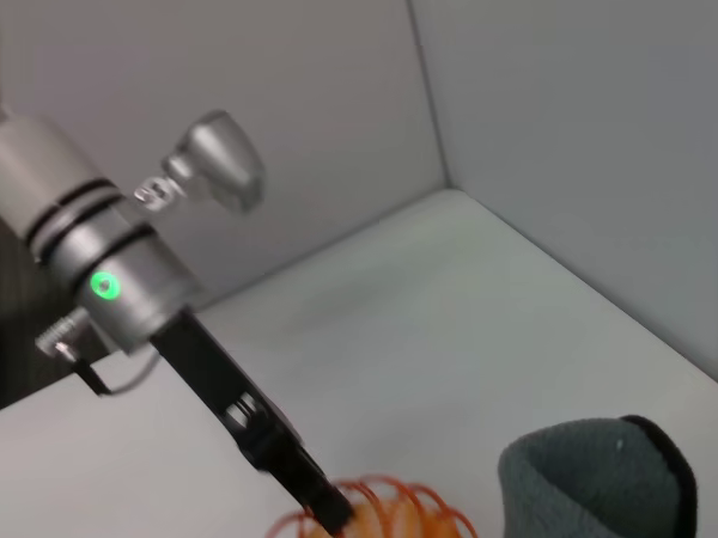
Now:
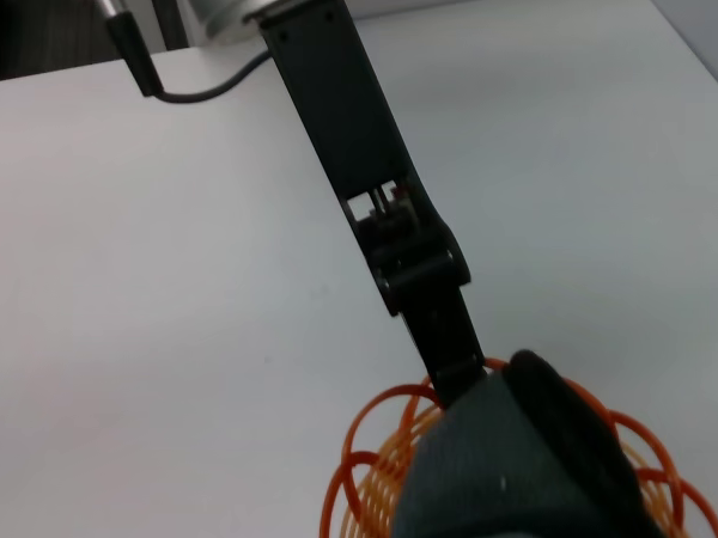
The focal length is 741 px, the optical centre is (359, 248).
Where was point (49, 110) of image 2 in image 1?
[45, 420]
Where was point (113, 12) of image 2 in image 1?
[73, 359]
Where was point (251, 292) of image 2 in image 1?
[220, 508]
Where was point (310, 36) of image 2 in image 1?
[178, 340]
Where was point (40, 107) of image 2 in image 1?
[37, 420]
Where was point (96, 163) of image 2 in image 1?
[87, 448]
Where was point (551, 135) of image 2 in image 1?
[411, 323]
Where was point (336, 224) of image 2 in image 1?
hidden
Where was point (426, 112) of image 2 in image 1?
[321, 334]
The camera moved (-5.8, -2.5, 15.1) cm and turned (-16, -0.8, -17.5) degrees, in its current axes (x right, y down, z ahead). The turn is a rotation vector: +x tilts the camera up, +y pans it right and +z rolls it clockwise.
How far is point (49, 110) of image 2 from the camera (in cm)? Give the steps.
Match in image 1: (45, 420)
Lens distortion: small
Without the rotation = (45, 420) rotated by (16, 0.8, 17.5) degrees = (54, 114)
Disparity in x = 54 - 49 = 5 px, too small to triangulate
Estimated depth ≈ 46.4 cm
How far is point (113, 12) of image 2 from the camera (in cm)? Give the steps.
Match in image 1: (73, 359)
Lens distortion: small
Without the rotation = (73, 359) rotated by (16, 0.8, 17.5) degrees = (92, 63)
Disparity in y = 63 - 12 = 51 px
Pixels from centre = 63 - 248 = -185 px
Depth = (focal length × move down - pixels from centre × move ahead) / disparity = (741 × (-2.5) - (-185) × 15.1) / 51 = (-1852.5 - (-2793.5)) / 51 = 941 / 51 = 18.5 cm
